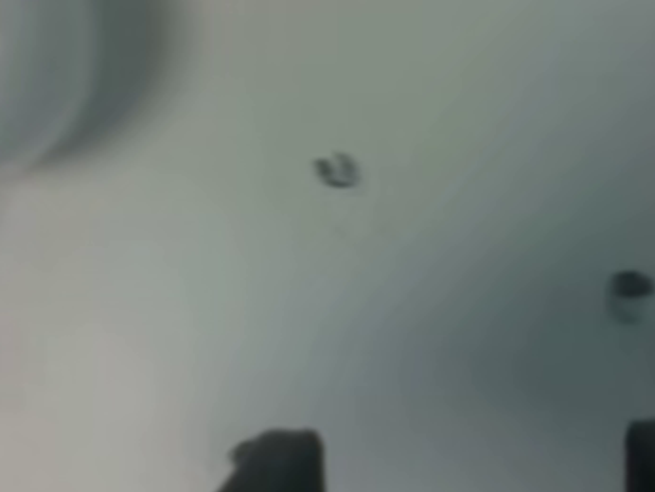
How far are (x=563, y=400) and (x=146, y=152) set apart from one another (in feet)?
0.388

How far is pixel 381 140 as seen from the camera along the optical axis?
0.283m

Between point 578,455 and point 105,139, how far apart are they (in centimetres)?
13.8

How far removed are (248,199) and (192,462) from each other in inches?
2.52

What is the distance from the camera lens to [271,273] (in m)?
0.283

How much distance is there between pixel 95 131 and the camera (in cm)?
28.4

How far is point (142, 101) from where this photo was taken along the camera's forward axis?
28.4cm

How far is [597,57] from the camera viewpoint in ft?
0.930

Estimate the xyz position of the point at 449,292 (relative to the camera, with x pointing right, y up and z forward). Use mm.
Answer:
(30, -11, 283)

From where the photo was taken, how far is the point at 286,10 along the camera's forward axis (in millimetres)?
284

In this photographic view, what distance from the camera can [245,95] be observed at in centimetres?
28.4

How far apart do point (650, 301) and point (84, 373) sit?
0.138m

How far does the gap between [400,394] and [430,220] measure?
0.043 meters

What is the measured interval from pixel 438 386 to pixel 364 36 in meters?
0.088

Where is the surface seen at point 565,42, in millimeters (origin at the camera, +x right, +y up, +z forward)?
(59, 51, 283)

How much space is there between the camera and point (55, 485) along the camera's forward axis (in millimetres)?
283

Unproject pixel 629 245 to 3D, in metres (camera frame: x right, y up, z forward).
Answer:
(0.075, 0.000, 0.283)

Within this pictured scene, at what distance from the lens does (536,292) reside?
0.283 metres
